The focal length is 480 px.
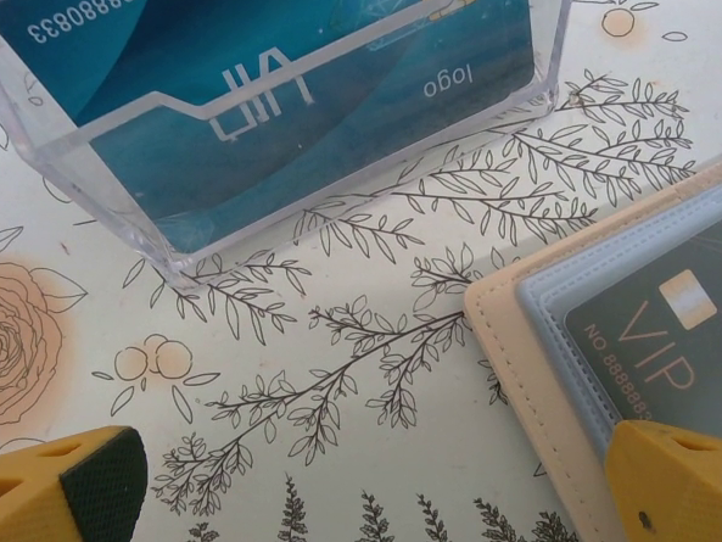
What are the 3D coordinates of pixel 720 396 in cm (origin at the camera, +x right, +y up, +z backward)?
(7.6, -2.7, -10.0)

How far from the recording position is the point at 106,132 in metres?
0.078

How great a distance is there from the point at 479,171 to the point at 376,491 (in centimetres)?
8.0

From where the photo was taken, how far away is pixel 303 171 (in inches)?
4.18

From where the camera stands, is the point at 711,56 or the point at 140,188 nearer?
the point at 140,188

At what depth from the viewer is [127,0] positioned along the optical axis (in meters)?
0.079

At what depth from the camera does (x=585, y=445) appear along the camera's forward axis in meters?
0.107

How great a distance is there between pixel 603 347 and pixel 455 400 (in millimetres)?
34

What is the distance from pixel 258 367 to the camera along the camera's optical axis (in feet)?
0.377

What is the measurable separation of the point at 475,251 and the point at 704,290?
1.95 inches

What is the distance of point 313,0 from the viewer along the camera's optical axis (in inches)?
3.41

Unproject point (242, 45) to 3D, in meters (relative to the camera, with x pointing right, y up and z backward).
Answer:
(-0.022, 0.042, -0.088)

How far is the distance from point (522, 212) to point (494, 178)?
0.011 meters

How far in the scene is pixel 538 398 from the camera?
110 millimetres

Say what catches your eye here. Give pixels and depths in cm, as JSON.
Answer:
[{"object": "floral counter", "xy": [346, 380], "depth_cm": 11.3}]

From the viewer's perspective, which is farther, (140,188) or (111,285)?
(111,285)

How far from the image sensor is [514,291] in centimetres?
11.2
